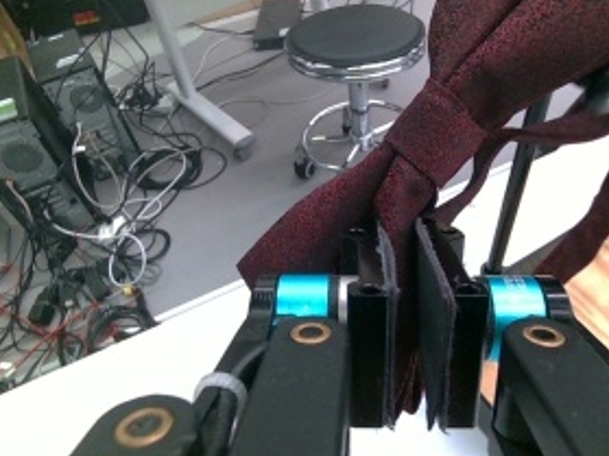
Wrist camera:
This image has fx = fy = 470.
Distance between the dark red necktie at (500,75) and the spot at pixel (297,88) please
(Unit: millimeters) 1757
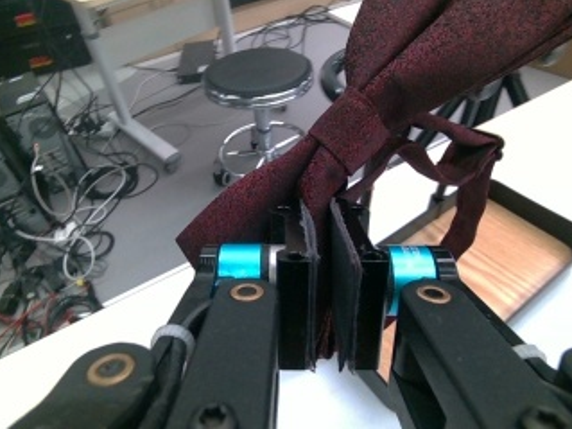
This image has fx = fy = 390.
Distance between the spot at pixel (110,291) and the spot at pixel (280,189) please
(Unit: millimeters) 1152
